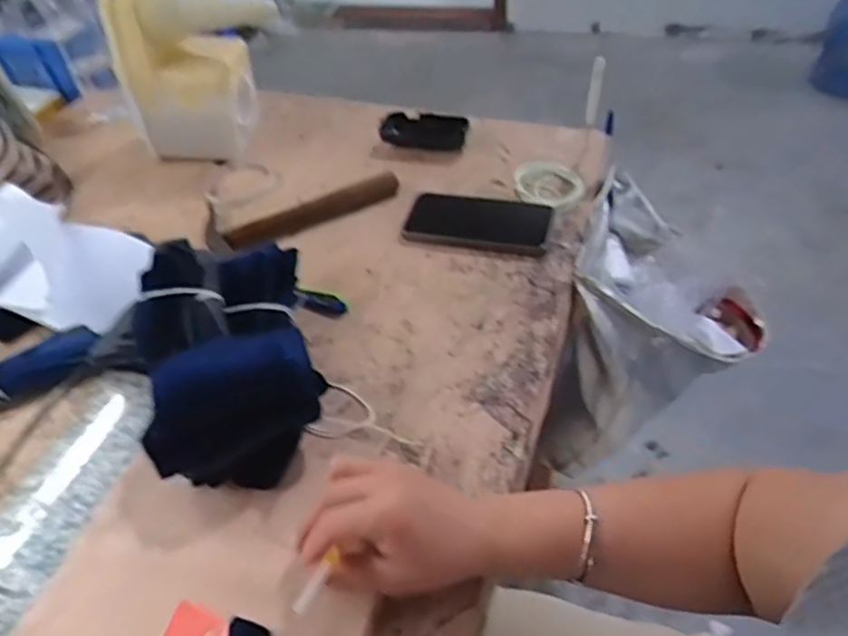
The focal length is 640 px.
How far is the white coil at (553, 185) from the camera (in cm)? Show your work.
Edges: (513, 175), (584, 193)
Real span across the view ≈ 8.3 cm
Span in pixels = √((584 - 513)² + (193 - 175)²) = 73 px
Distance = focal length × real span / span in pixels = 640 × 8.3 / 73 = 72.8 cm
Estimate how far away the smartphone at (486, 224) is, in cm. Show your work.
Edges: (408, 214), (548, 231)
Real span across the view ≈ 15.3 cm
Span in pixels = √((548 - 408)² + (231 - 214)²) = 141 px
Distance = focal length × real span / span in pixels = 640 × 15.3 / 141 = 69.4 cm
